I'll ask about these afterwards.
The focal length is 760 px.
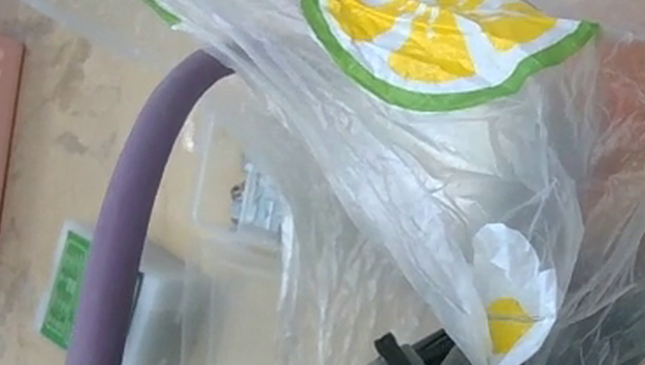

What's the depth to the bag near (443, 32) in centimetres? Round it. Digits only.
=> 14
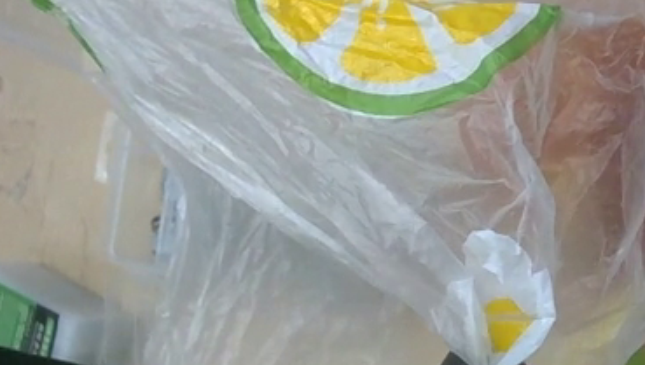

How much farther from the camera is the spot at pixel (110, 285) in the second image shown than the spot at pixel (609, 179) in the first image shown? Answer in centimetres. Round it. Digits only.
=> 38
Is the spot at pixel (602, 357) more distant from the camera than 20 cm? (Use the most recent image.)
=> No
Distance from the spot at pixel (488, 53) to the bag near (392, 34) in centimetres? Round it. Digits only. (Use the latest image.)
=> 2
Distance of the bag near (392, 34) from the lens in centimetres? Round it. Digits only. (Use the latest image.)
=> 14
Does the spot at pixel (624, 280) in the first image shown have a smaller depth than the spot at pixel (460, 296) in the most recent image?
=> No
